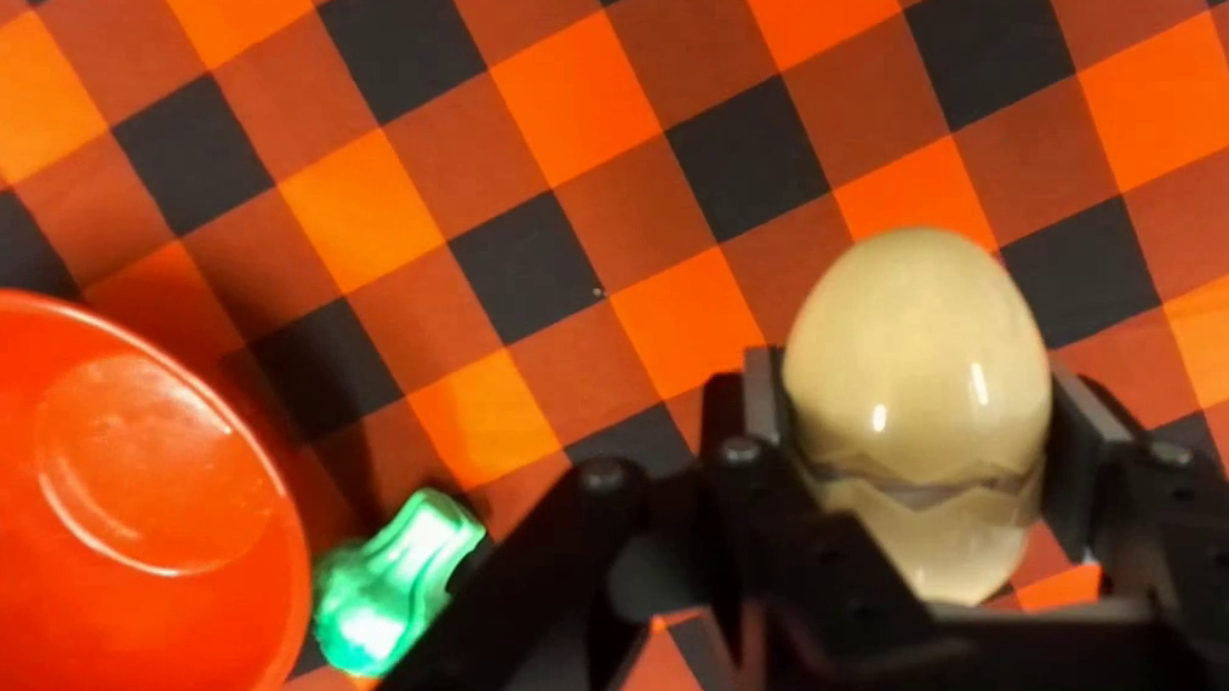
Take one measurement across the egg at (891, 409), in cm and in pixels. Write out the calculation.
Physical size ≈ 4.1 cm
Endpoints: (789, 397), (1047, 428)
Size in the image = √((1047 − 789)² + (428 − 397)²) = 260 px
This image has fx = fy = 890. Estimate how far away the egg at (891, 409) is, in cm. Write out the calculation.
Depth = focal length × physical size ÷ size in the image = 890 × 4.1 ÷ 260 = 14.0 cm
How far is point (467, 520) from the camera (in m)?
0.304
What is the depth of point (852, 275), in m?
0.146
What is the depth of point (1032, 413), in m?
0.140
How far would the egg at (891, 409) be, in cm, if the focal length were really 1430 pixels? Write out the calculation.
Depth = focal length × physical size ÷ size in the image = 1430 × 4.1 ÷ 260 = 22.5 cm
